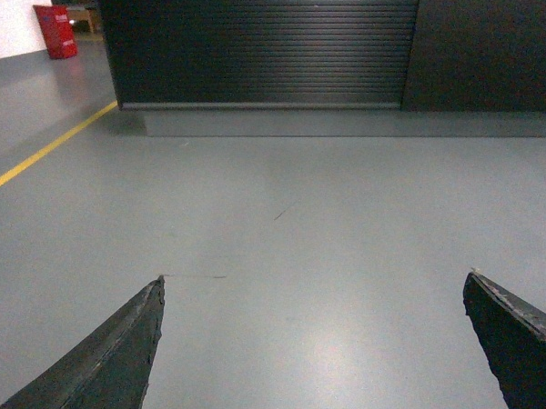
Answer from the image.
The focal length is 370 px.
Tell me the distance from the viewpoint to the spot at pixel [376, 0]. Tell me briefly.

Roughly 1.51 metres.

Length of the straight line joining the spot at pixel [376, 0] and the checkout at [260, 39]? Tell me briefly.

Estimated: 0.51 metres.

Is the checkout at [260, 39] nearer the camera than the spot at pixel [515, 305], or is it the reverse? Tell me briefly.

Closer: the spot at pixel [515, 305]

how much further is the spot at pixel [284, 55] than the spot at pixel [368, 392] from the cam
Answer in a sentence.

It's 0.94 metres farther away.

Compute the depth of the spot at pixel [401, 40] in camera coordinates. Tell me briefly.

1.56 metres or so.

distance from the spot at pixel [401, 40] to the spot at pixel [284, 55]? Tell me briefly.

Approximately 0.51 metres.

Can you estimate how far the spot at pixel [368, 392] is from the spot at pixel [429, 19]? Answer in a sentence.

I'd say 1.45 metres.

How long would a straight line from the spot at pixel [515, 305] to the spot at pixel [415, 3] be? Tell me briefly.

Straight line: 1.72 metres.

